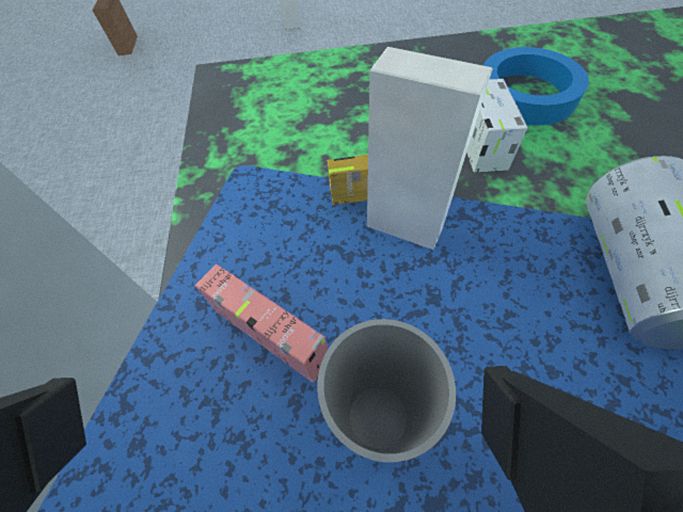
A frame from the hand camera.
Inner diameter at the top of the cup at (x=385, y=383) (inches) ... 2
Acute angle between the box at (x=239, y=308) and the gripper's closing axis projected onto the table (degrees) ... 36
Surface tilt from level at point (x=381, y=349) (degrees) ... 85
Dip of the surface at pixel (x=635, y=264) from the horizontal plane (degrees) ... 70
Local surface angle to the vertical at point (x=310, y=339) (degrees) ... 90
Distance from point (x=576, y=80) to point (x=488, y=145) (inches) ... 6
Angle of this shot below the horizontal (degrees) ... 58
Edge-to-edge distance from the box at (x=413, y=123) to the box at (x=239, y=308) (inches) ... 4
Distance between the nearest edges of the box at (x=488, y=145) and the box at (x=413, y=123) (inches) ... 3
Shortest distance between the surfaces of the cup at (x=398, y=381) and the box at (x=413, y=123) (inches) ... 4
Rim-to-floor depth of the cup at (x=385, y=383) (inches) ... 4
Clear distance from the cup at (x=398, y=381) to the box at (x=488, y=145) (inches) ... 8
